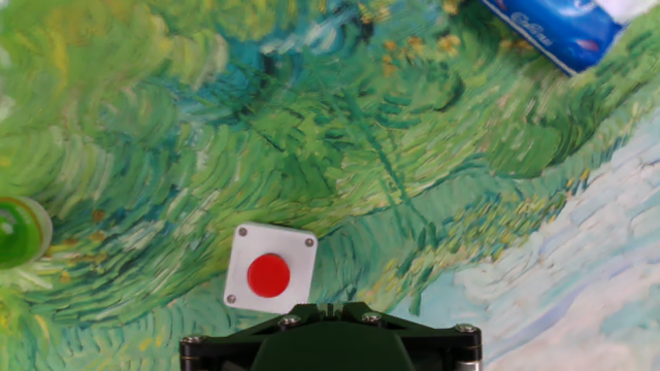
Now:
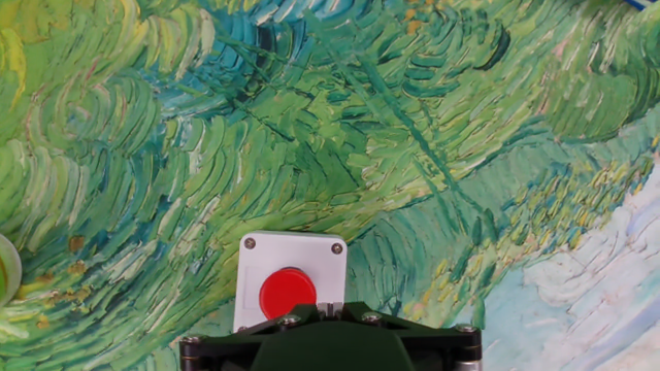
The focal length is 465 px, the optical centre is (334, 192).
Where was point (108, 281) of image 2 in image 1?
[122, 250]
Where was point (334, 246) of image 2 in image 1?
[307, 240]
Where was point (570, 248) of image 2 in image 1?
[493, 260]
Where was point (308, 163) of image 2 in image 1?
[294, 171]
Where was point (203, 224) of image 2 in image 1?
[204, 211]
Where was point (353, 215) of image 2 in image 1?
[325, 217]
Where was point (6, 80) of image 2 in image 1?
[51, 76]
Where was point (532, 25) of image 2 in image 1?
[484, 79]
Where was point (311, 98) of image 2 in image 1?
[302, 118]
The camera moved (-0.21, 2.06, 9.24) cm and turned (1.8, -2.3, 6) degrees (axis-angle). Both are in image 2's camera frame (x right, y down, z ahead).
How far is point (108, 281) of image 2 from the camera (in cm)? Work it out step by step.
Same point in image 1: (122, 250)
Lens distortion: small
With the camera's turn undone = (122, 250) rotated by (-1.8, 2.3, -6) degrees = (151, 284)
Shift in x = 151 - 108 = 43 px
Pixels from centre = 151 - 334 = -183 px
Depth = (focal length * move right - pixels from centre * move ahead) / shift = (465 * (-0.21) - (-183) * 9.24) / 43 = (-97.65 - (-1690.92)) / 43 = 1593.27 / 43 = 37.1 cm
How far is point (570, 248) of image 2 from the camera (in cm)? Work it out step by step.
Same point in image 1: (493, 260)
Lens distortion: small
With the camera's turn undone = (493, 260) rotated by (-1.8, 2.3, -6) degrees = (522, 258)
Shift in x = 522 - 570 = -48 px
Pixels from centre = 522 - 334 = 188 px
Depth = (focal length * move right - pixels from centre * move ahead) / shift = (465 * (-0.21) - 188 * 9.24) / (-48) = (-97.65 - 1737.12) / (-48) = -1834.77 / (-48) = 38.2 cm
